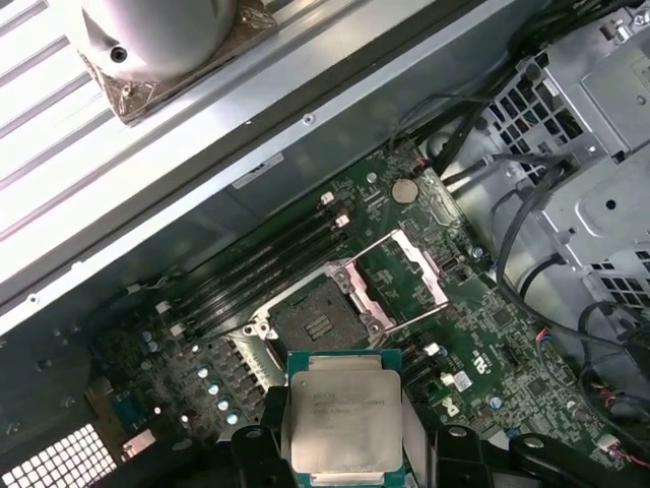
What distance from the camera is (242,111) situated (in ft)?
1.148

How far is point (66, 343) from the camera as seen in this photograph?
0.837ft

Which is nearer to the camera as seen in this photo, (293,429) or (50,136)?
(293,429)

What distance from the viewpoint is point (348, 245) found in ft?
1.035

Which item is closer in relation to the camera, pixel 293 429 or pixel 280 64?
pixel 293 429

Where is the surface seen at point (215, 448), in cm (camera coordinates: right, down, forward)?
(-2.9, 5.4, 10.9)

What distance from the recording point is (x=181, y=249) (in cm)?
26.8

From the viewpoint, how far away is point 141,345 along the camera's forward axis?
314mm

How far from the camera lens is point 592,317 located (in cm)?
32.2

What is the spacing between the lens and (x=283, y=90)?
1.147 ft

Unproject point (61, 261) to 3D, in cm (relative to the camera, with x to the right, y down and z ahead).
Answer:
(-10.9, 0.6, 16.7)

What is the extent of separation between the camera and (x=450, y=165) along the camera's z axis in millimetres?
336

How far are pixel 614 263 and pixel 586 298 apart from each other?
0.150 ft

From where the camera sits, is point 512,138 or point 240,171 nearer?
point 240,171

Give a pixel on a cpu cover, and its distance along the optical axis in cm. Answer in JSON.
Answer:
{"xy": [423, 264], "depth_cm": 31.2}

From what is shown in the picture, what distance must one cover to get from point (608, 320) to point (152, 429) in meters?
0.364

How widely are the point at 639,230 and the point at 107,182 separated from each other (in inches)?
15.38

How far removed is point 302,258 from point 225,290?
0.210 ft
